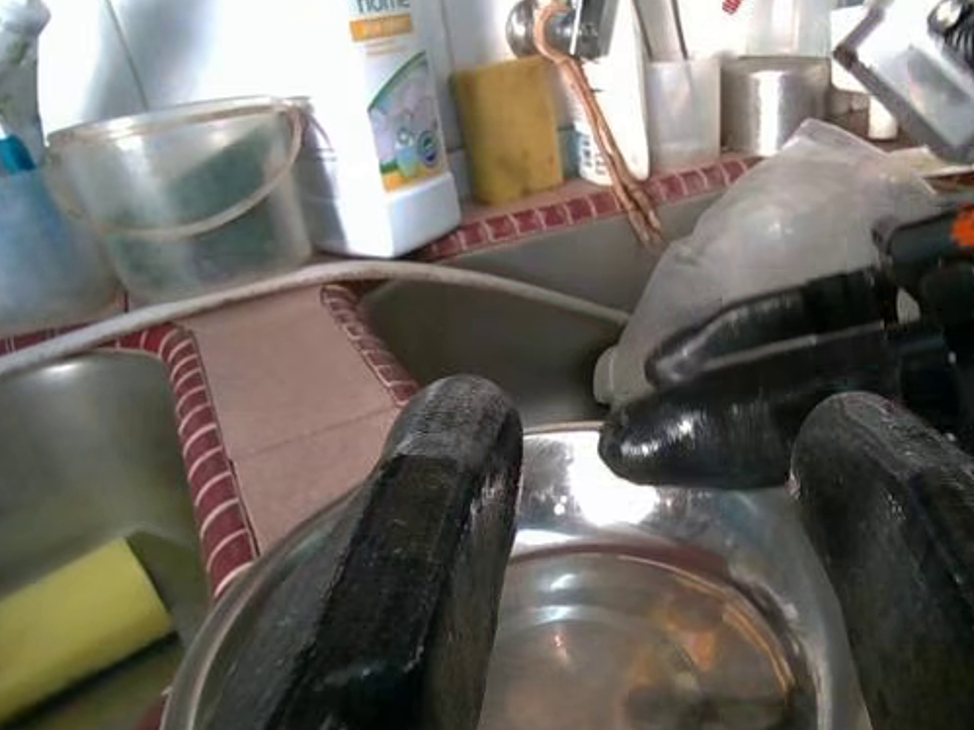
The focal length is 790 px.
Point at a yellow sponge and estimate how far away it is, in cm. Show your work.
Pixel: (508, 120)
Endpoints: (499, 62), (522, 195)
Span in the image = √((522 − 499)² + (195 − 62)²) = 135 px
Actual span ≈ 9.0 cm
Distance from the camera = focal length × actual span ÷ span in the image = 790 × 9.0 ÷ 135 = 52.7 cm
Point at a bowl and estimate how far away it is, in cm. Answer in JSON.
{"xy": [672, 689], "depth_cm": 17.6}
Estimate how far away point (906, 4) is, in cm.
17.1
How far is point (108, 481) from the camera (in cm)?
43.5
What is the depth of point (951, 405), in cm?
16.6
